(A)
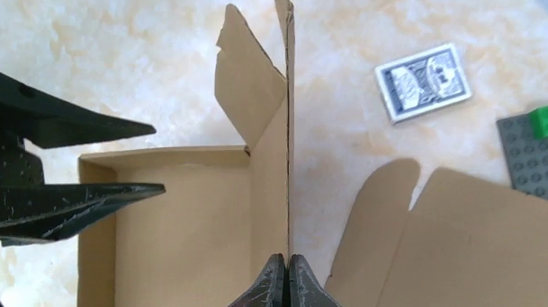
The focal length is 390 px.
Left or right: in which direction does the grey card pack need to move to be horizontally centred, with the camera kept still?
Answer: Left.
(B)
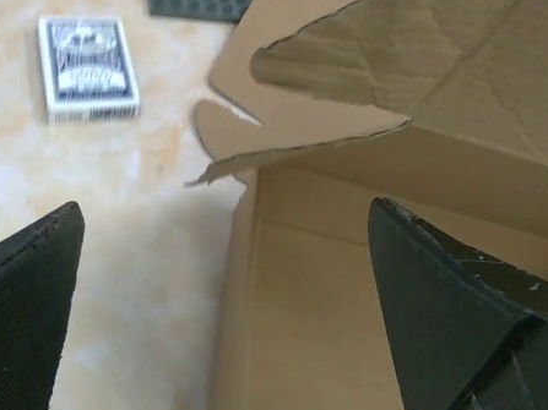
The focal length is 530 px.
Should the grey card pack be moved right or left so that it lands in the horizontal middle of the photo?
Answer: Right.
